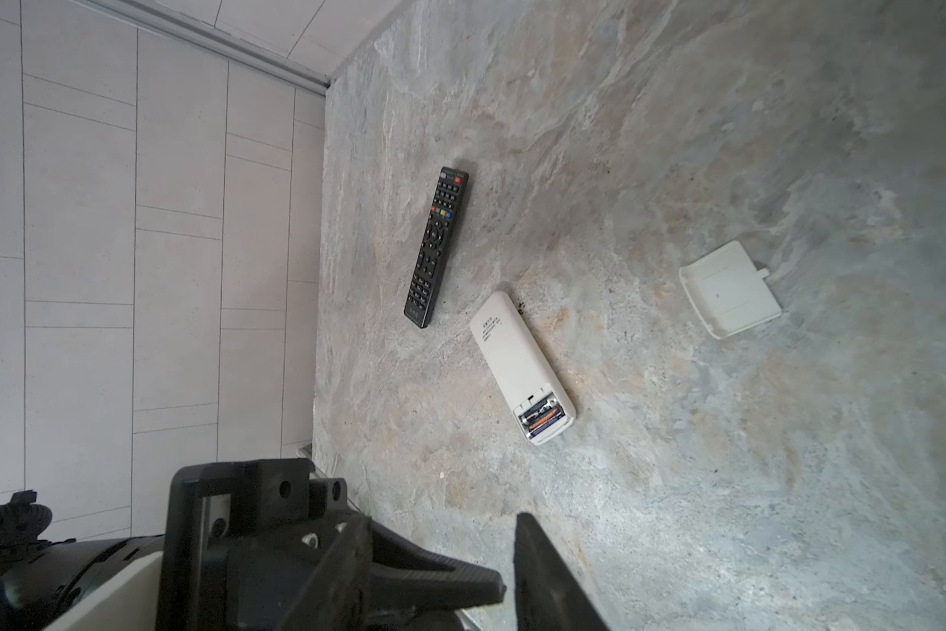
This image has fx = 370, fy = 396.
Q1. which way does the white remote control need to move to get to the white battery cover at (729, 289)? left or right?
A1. right

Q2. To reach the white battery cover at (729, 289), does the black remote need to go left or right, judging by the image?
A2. right

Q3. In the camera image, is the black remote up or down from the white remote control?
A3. up

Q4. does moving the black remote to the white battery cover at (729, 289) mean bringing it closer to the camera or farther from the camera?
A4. closer

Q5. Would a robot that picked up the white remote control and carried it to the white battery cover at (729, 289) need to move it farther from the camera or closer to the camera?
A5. closer

